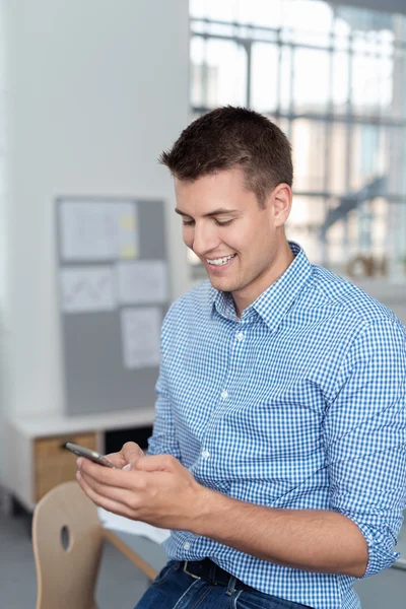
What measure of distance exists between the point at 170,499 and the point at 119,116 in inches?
136

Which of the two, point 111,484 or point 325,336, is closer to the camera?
point 111,484

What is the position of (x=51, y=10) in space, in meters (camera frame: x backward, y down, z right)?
(-4.00, -1.59, -0.82)

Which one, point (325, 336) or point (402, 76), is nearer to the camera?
point (325, 336)

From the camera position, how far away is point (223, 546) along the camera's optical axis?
141cm

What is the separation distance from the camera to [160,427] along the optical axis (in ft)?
5.54

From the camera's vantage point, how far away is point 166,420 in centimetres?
168

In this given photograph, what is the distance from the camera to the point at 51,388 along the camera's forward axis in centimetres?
416

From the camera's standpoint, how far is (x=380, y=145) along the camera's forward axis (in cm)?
593

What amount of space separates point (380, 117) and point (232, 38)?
4.88ft

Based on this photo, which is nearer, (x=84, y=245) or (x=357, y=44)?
(x=84, y=245)

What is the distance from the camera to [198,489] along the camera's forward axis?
1195 millimetres

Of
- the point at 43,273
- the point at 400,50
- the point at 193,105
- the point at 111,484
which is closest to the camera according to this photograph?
the point at 111,484

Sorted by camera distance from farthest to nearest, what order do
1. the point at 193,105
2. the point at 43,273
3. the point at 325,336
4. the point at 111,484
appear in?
the point at 193,105, the point at 43,273, the point at 325,336, the point at 111,484

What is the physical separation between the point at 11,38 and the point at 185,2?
1.13 meters

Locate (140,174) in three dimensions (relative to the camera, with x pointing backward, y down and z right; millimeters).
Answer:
(-4395, -776, -371)

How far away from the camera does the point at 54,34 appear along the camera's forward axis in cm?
402

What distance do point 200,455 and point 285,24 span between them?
4.50m

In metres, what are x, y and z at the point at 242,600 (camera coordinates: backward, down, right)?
(-1.37, 0.55, 0.07)

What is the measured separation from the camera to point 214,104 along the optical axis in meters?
5.07

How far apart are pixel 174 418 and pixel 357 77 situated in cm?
472

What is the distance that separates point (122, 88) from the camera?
14.0 ft

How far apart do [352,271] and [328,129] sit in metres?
1.11
